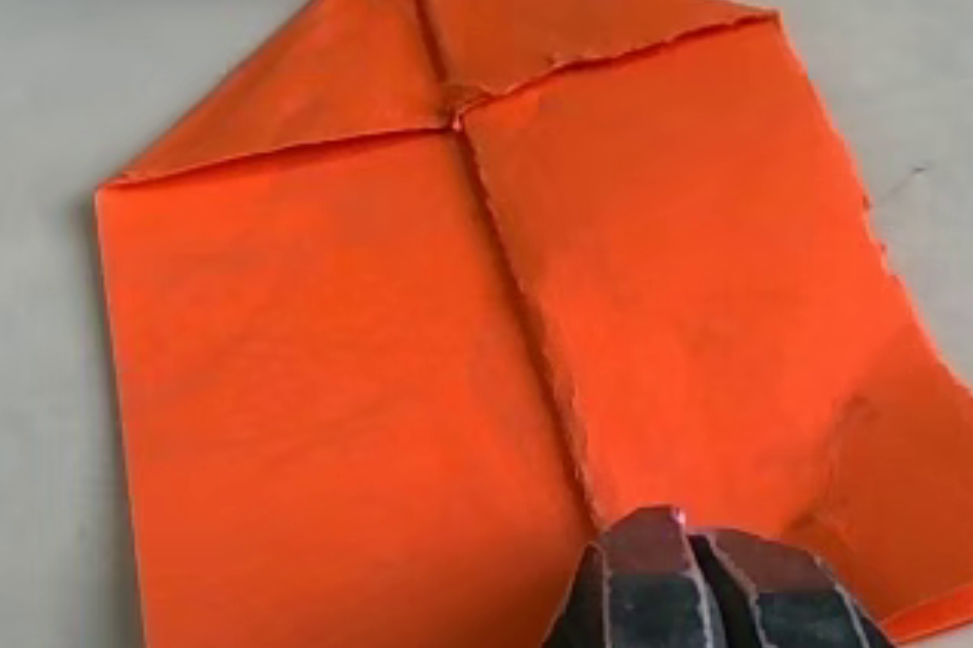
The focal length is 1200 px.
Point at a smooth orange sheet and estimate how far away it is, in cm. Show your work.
Location: (506, 267)
Edges: (137, 554), (846, 153)
Apparent size = √((846 - 137)² + (554 - 153)²) = 815 px
Real size ≈ 8.7 cm
Distance from the camera = focal length · real size / apparent size = 1200 · 8.7 / 815 = 12.8 cm
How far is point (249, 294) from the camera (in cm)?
12.5
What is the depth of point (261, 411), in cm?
11.6
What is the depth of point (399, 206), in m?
0.13
